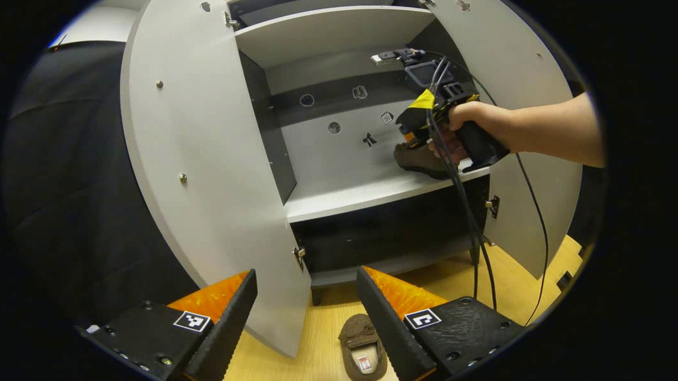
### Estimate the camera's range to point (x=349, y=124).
Roughly 58 centimetres

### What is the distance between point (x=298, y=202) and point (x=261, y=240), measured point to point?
Roughly 18 centimetres

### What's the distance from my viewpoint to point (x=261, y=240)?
Roughly 26 centimetres

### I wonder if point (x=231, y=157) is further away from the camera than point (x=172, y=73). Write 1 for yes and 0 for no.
1

